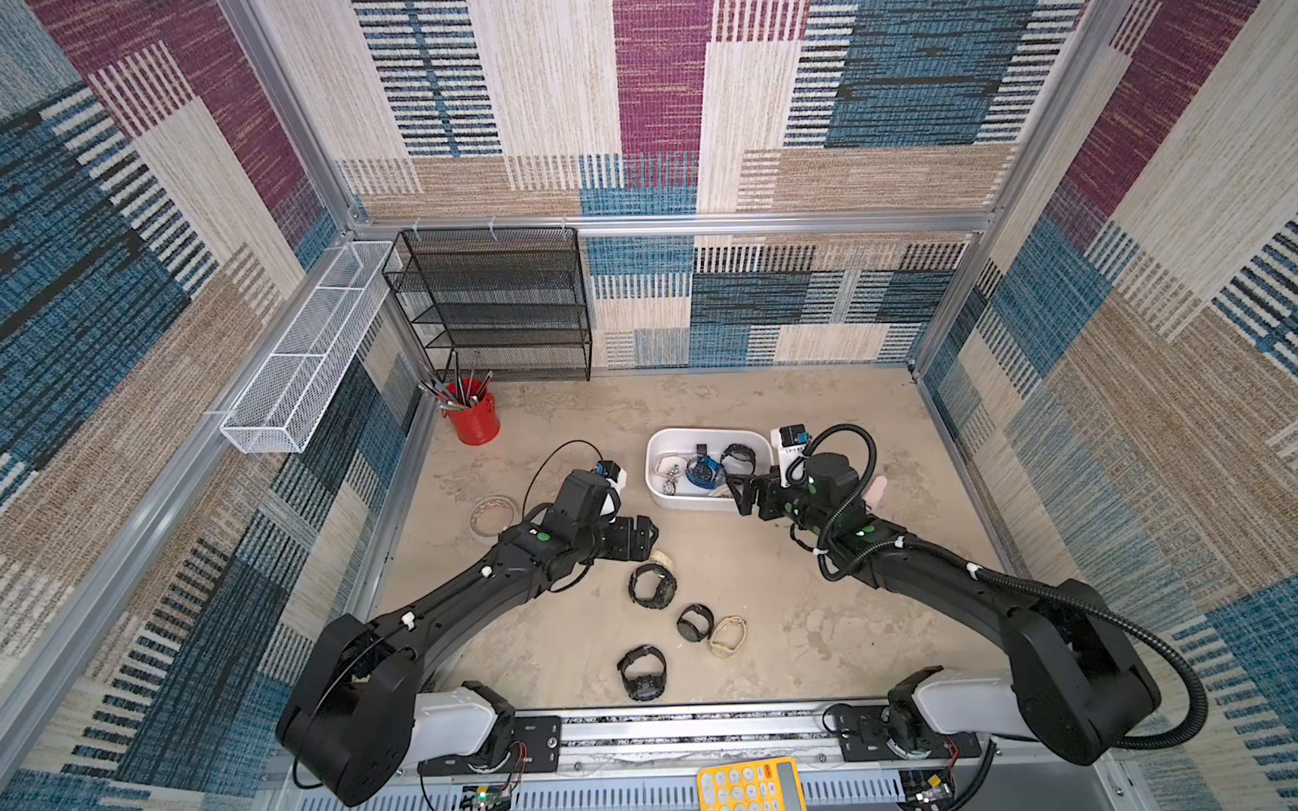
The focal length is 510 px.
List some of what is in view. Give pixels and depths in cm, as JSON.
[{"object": "translucent blue watch", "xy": [707, 472], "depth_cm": 103.7}, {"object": "large black sport watch", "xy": [665, 593], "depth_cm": 85.6}, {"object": "black slim band watch", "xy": [695, 622], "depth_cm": 86.4}, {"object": "red pen cup", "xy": [474, 415], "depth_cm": 106.1}, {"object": "black wire shelf rack", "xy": [531, 315], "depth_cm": 115.1}]
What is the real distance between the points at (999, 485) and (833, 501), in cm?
54.9
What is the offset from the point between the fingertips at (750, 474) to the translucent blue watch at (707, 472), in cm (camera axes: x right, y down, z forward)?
-5.7, 1.2, 15.6
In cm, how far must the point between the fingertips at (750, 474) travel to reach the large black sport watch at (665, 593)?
24.4
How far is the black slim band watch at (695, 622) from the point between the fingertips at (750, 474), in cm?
26.5
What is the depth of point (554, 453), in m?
0.833
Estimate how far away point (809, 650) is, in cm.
83.5
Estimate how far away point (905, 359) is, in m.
1.263
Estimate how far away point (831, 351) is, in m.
1.249
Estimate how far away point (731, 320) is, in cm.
117.2
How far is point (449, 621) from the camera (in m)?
0.483
